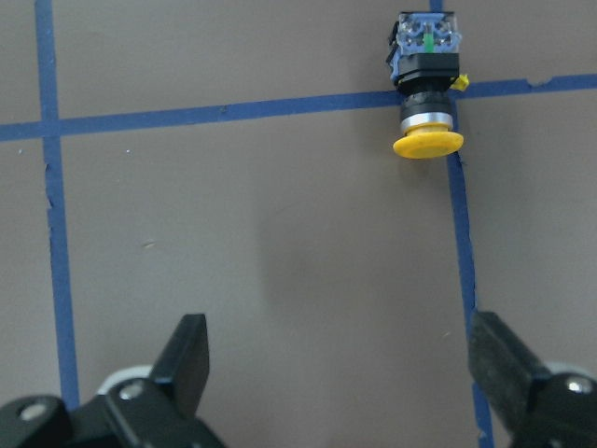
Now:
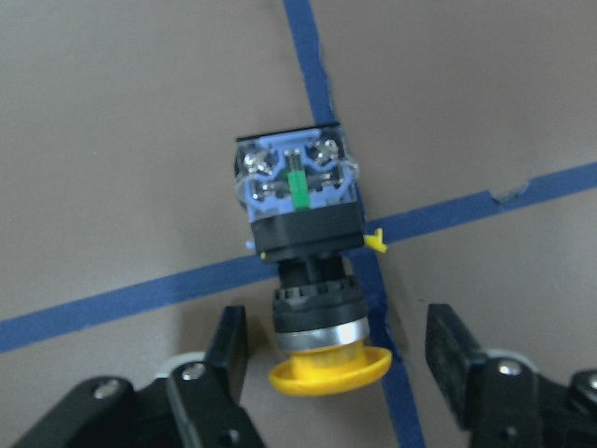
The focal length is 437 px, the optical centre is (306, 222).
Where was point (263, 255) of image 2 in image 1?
[401, 79]
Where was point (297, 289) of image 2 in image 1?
[420, 93]
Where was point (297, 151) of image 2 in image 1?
[430, 24]
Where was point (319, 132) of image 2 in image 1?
[443, 15]
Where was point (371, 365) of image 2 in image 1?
[453, 137]
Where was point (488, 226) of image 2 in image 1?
[523, 99]
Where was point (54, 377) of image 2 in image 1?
[273, 136]
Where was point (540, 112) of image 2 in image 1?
[564, 39]
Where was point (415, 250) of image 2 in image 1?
[479, 105]
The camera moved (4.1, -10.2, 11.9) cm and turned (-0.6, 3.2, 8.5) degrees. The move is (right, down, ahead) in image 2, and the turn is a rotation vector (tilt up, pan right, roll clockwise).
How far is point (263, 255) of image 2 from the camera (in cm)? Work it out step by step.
In image 1: (401, 79)
Lens distortion: small
Without the rotation = (401, 79) rotated by (0.6, -3.2, -8.5) degrees = (354, 65)
Parallax in y = 65 - 255 = -190 px
Pixels from centre = 65 - 222 = -157 px
Depth = (focal length · move down - pixels from centre · move ahead) / parallax = (437 · (-10.2) - (-157) · 11.9) / (-190) = (-4457.4 - (-1868.3)) / (-190) = -2589.1 / (-190) = 13.6 cm
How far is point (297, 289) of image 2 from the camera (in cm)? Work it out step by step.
In image 1: (420, 93)
Lens distortion: small
Without the rotation = (420, 93) rotated by (0.6, -3.2, -8.5) degrees = (374, 76)
Parallax in y = 76 - 289 = -213 px
Pixels from centre = 76 - 222 = -146 px
Depth = (focal length · move down - pixels from centre · move ahead) / parallax = (437 · (-10.2) - (-146) · 11.9) / (-213) = (-4457.4 - (-1737.4)) / (-213) = -2720 / (-213) = 12.8 cm
